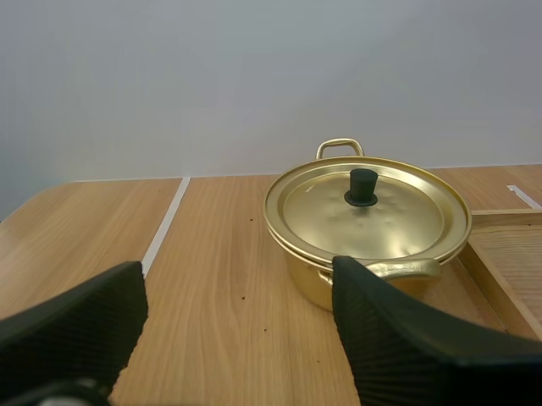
Measured from the camera, the closer of the black knob near (x=363, y=187) and the bench near (x=204, y=245) is the black knob.
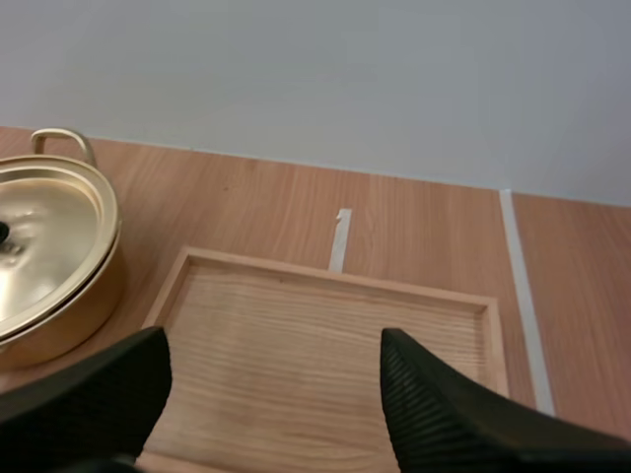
Measured from the camera, the closer of the wooden tray near (x=335, y=275) and point (x=171, y=213) is the wooden tray near (x=335, y=275).
